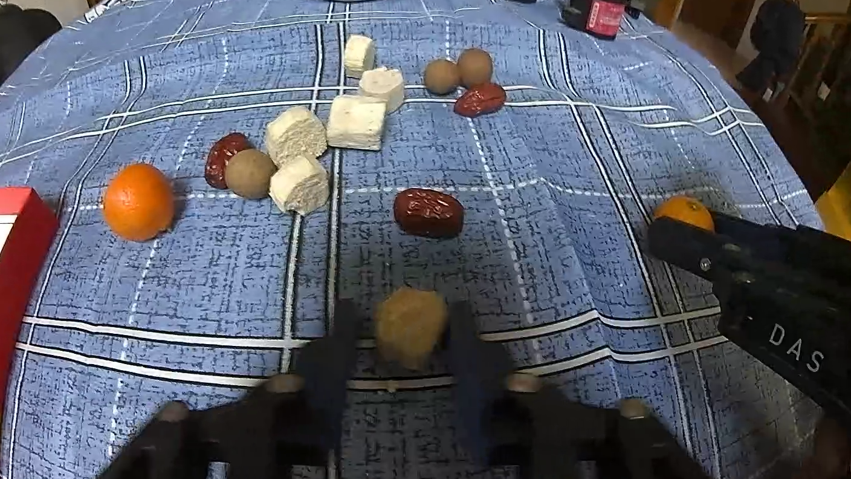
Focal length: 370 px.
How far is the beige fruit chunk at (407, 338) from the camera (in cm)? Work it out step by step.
Actual size: about 2.5 cm
Edges: (403, 367), (415, 289)
Size in pixels = sqrt((415 - 403)^2 + (367 - 289)^2) = 79 px
Depth = focal length * actual size / size in pixels = 370 * 2.5 / 79 = 11.7 cm
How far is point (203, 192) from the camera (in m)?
0.160
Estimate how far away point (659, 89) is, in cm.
23.4
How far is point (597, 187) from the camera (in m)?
0.167
